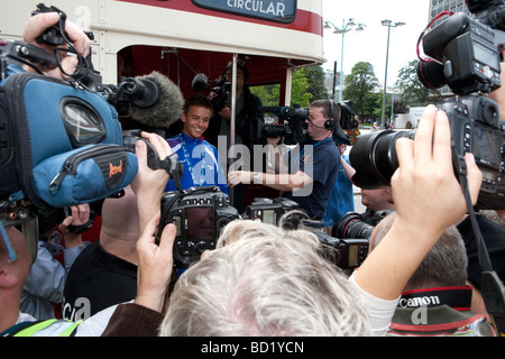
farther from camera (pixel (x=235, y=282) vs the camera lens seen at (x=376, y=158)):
camera lens seen at (x=376, y=158)
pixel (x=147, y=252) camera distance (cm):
65.8
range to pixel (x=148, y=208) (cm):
73.8
